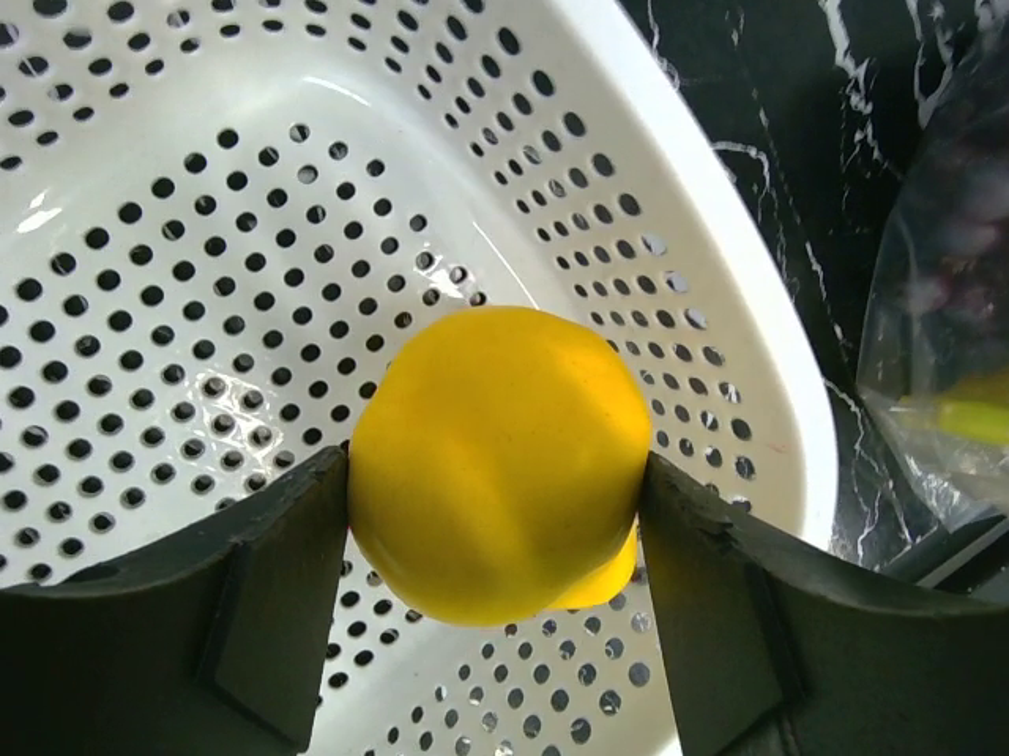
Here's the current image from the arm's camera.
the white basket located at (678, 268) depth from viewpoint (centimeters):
15.0
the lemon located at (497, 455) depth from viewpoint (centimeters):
12.5
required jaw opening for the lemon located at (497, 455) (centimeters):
6.3
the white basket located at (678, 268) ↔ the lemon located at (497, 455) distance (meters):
0.066
